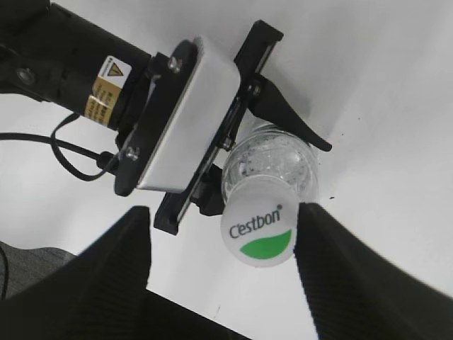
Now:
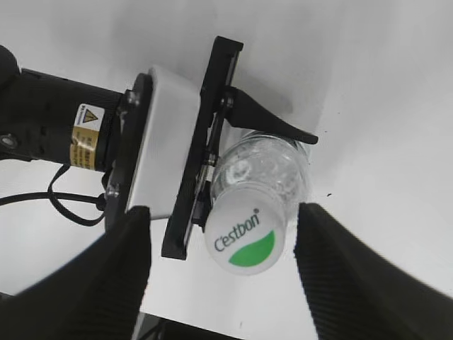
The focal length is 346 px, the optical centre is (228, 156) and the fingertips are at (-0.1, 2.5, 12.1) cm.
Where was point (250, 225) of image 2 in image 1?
[269, 220]
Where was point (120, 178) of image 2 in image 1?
[141, 142]
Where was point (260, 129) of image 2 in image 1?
[279, 124]
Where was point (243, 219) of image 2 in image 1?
[264, 213]
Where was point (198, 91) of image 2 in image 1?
[238, 73]
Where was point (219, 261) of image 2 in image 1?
[230, 247]
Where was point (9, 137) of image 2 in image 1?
[27, 71]
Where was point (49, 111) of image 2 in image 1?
[74, 55]
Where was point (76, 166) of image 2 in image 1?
[88, 117]
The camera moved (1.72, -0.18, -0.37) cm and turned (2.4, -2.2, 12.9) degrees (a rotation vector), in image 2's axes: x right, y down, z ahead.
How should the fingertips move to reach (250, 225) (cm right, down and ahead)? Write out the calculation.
Match in image 1: (269, 220)
Lens distortion: small
With the camera's turn undone = (269, 220) rotated by (-2.4, 2.2, -12.9) degrees = (298, 223)
Shift in x = 298 - 250 = 48 px
Pixels from centre = 298 - 228 = 70 px
Depth = (focal length · move right - pixels from centre · move ahead) / shift = (346 · 1.72 - 70 · (-0.37)) / 48 = (595.12 - (-25.9)) / 48 = 621.02 / 48 = 12.9 cm
Right of the camera = (x - centre x) · depth / focal length = (250 - 228) · 12.9 / 346 = 0.8 cm
Down from the camera = (y - centre y) · depth / focal length = (225 - 156) · 12.9 / 346 = 2.6 cm
Offset = (right, down, depth) - fingertips = (0.8, 2.6, 12.9) - (-0.1, 2.5, 12.1) = (0.9, 0.1, 0.8) cm
Between the fingers? maybe
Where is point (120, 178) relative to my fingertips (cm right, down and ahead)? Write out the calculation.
Match in image 1: (141, 142)
Lens distortion: small
With the camera's turn undone = (141, 142) rotated by (-2.4, 2.2, -12.9) degrees = (156, 175)
Shift in x = 156 - 120 = 36 px
Pixels from centre = 156 - 228 = -72 px
Depth = (focal length · move right - pixels from centre · move ahead) / shift = (346 · 1.72 - (-72) · (-0.37)) / 36 = (595.12 - 26.64) / 36 = 568.48 / 36 = 15.8 cm
Right of the camera = (x - centre x) · depth / focal length = (120 - 228) · 15.8 / 346 = -4.9 cm
Down from the camera = (y - centre y) · depth / focal length = (178 - 156) · 15.8 / 346 = 1.0 cm
Offset = (right, down, depth) - fingertips = (-4.9, 1.0, 15.8) - (-0.1, 2.5, 12.1) = (-4.8, -1.5, 3.7) cm
Between the fingers? no
